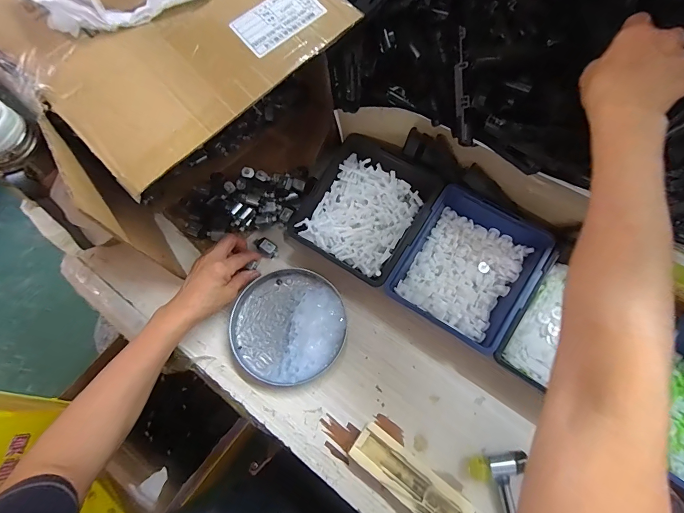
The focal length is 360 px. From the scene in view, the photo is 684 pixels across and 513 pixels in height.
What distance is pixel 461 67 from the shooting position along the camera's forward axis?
0.361 m

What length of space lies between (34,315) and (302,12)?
1322 millimetres

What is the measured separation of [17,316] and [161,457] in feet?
2.508

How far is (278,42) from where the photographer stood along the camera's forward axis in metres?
0.360

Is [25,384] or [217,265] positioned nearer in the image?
[217,265]

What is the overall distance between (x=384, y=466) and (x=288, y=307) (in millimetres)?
217

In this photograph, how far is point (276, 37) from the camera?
36.1 centimetres

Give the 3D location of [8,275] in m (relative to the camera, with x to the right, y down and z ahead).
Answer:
(-1.111, 0.063, 1.191)

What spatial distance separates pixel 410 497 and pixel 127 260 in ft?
1.538

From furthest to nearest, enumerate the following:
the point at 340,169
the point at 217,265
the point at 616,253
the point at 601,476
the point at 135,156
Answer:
1. the point at 340,169
2. the point at 217,265
3. the point at 135,156
4. the point at 616,253
5. the point at 601,476

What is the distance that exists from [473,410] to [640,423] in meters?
0.254

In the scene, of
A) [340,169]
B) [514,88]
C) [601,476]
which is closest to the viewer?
[601,476]

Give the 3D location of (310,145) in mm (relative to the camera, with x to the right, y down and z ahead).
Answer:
(-49, -172, 552)

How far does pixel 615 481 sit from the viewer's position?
0.618 ft

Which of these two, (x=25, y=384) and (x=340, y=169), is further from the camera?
(x=25, y=384)

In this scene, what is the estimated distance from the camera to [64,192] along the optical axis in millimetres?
387

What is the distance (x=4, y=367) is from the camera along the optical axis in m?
1.117

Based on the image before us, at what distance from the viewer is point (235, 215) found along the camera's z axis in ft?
1.595

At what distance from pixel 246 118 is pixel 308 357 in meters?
0.379

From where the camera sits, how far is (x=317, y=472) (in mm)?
406

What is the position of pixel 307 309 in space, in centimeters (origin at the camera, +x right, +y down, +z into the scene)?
(-4.4, 6.8, 46.1)

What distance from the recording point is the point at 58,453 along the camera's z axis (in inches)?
13.38

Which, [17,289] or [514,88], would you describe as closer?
[514,88]
